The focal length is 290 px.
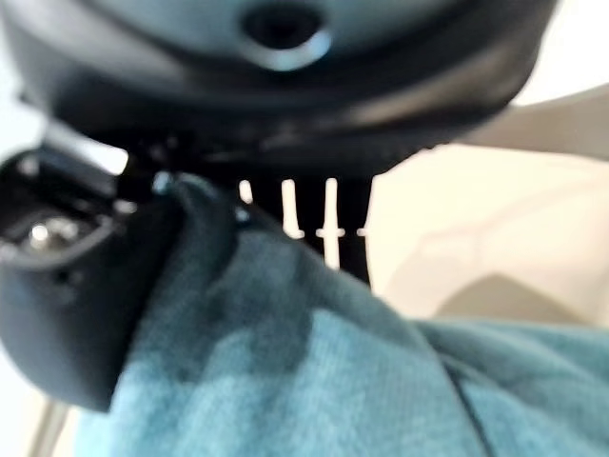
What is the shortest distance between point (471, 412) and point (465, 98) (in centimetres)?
6.4

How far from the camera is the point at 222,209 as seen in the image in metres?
0.074

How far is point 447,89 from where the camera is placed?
0.053m

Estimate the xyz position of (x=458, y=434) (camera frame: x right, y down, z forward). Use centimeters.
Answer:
(3.0, 3.8, 5.6)

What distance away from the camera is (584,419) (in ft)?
0.209

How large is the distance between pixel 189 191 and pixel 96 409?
0.050 m

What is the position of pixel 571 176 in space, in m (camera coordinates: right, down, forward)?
(0.159, -0.037, 0.169)

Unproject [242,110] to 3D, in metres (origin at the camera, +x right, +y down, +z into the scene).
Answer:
(-0.011, -0.023, 0.052)

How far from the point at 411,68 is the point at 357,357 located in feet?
0.182

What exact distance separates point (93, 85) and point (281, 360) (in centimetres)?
6.2

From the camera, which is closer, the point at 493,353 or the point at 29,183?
the point at 29,183

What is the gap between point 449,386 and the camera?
0.207 feet

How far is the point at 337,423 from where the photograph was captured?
2.11 inches

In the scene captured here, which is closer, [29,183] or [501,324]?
[29,183]

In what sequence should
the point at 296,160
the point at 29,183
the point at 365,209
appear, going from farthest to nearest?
the point at 365,209, the point at 296,160, the point at 29,183

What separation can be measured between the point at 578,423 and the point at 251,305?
0.078m

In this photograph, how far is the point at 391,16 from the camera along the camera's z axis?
0.042m

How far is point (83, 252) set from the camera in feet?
0.155

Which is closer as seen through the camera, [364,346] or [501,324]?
[364,346]

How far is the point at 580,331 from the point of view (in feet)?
0.276

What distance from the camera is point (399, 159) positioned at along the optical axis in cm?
7.2

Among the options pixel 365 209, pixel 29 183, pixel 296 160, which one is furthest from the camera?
pixel 365 209
